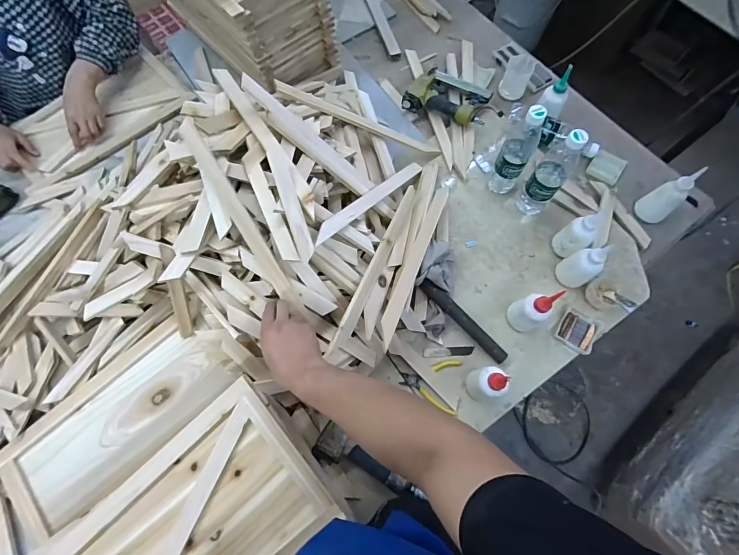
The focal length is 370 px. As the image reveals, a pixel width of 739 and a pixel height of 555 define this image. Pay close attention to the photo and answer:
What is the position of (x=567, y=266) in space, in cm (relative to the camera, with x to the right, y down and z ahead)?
(40.2, -2.2, 74.3)

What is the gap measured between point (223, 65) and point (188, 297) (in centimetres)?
67.9

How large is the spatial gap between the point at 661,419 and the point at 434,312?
1025 mm

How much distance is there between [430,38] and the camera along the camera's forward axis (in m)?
1.022

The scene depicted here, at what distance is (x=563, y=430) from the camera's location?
1.267 meters

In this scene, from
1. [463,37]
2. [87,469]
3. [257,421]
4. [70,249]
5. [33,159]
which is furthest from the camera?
[463,37]

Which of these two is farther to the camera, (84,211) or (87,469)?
(84,211)

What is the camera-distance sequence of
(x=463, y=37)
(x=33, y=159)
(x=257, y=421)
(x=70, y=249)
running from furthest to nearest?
1. (x=463, y=37)
2. (x=33, y=159)
3. (x=70, y=249)
4. (x=257, y=421)

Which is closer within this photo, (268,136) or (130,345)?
(268,136)

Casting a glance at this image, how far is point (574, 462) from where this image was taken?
4.068 feet

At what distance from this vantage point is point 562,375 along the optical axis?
1333 millimetres

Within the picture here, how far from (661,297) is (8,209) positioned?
2.119 m

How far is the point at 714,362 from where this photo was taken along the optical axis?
1252 millimetres

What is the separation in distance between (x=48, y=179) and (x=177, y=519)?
2.687ft

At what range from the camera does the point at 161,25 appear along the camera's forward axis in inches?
68.44

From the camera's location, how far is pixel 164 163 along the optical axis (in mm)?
668

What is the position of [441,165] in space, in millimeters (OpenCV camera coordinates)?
(175, -273, 887)

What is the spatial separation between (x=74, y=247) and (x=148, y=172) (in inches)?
8.92

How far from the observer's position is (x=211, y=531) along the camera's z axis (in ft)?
1.699

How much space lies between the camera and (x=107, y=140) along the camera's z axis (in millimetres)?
887

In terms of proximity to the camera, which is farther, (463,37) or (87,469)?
(463,37)

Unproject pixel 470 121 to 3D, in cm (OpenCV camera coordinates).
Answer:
(24.5, -37.9, 89.0)

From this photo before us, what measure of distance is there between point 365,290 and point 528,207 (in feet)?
1.499
